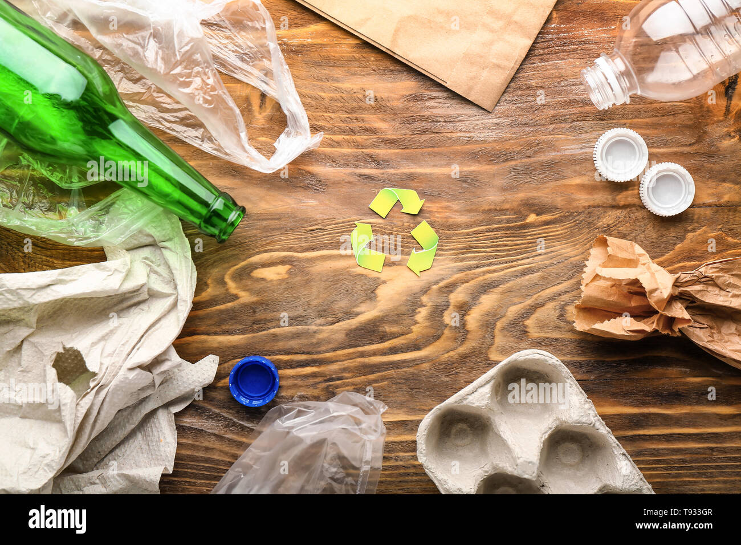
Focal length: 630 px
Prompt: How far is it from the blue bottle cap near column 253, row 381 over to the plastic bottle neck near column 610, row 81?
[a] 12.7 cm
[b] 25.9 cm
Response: b

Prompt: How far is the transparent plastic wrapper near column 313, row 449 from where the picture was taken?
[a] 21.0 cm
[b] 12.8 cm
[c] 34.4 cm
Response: c

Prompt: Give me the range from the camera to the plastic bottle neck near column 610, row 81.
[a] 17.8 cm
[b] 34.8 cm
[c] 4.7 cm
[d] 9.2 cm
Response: b

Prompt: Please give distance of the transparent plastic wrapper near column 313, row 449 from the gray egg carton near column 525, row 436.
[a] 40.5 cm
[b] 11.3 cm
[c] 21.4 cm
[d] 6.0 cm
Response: b

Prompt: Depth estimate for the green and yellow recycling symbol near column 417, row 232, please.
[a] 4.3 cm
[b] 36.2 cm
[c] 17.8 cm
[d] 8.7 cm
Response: b

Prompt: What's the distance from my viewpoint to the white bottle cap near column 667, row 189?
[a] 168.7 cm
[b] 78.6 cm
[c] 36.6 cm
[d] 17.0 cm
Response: c

